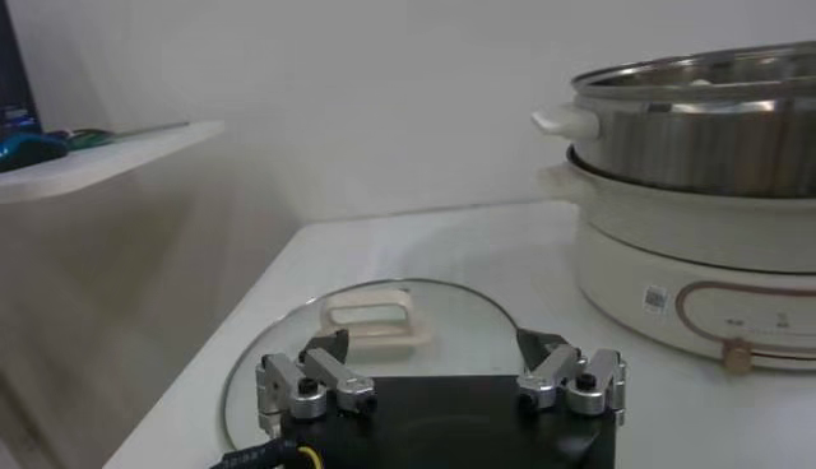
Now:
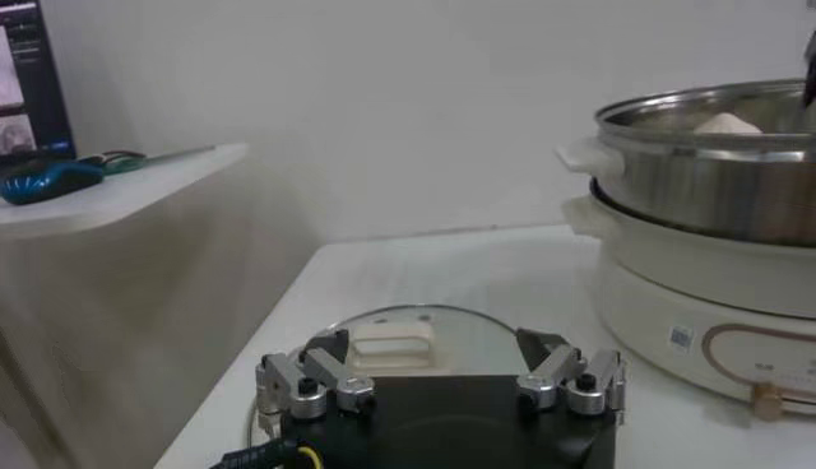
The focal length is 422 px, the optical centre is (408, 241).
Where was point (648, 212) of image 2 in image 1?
[623, 172]
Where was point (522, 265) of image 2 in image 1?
[502, 240]
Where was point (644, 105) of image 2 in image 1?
[620, 74]
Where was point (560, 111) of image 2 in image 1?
[540, 86]
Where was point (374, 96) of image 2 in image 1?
[352, 71]
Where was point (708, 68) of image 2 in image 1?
[686, 41]
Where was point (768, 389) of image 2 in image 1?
[738, 345]
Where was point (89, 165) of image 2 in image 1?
[52, 137]
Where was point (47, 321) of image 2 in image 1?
[20, 310]
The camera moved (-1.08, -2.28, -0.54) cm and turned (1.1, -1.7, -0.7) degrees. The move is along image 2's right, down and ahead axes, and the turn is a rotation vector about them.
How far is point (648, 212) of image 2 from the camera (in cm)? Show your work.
Same point in image 1: (623, 172)
Lens distortion: small
With the camera's turn undone = (623, 172) rotated by (-1.1, 1.7, 0.7) degrees = (639, 182)
Disparity in y = 182 − 212 = -30 px
Pixels from centre = 182 − 241 = -59 px
Depth = (focal length × move down − pixels from centre × move ahead) ÷ disparity = (422 × (-2.28) − (-59) × (-0.54)) ÷ (-30) = (-962.16 − 31.86) ÷ (-30) = -994.02 ÷ (-30) = 33.1 cm
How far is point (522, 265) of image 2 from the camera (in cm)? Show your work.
Same point in image 1: (502, 240)
Lens distortion: small
With the camera's turn undone = (502, 240) rotated by (-1.1, 1.7, 0.7) degrees = (515, 249)
Disparity in y = 249 − 265 = -16 px
Pixels from centre = 249 − 241 = 8 px
Depth = (focal length × move down − pixels from centre × move ahead) ÷ disparity = (422 × (-2.28) − 8 × (-0.54)) ÷ (-16) = (-962.16 − (-4.32)) ÷ (-16) = -957.84 ÷ (-16) = 59.9 cm
